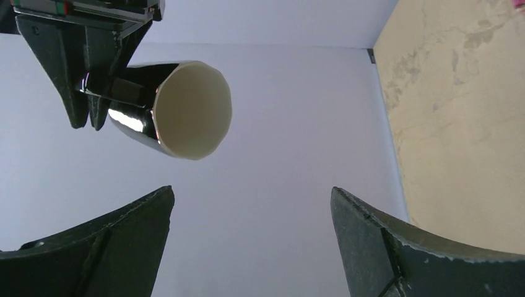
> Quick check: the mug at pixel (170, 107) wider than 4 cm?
yes
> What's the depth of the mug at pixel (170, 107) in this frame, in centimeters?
It's roughly 19.7 cm from the lens.
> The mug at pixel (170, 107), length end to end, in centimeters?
around 9.6 cm
